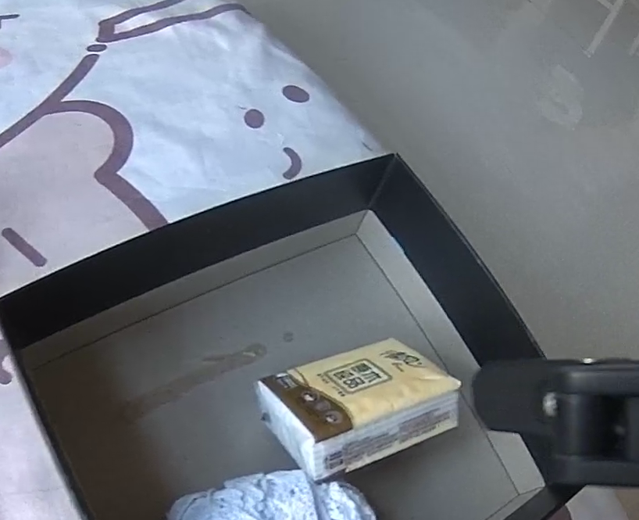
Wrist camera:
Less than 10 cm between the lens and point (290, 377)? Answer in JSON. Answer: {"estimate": false}
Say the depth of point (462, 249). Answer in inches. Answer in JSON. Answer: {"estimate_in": 10.1}
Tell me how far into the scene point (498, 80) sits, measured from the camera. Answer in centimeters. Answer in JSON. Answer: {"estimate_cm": 79.5}
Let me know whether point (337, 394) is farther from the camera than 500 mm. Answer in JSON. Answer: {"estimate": false}
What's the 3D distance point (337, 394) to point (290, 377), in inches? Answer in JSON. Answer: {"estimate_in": 1.0}
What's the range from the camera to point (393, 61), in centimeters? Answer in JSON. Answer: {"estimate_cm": 74.8}
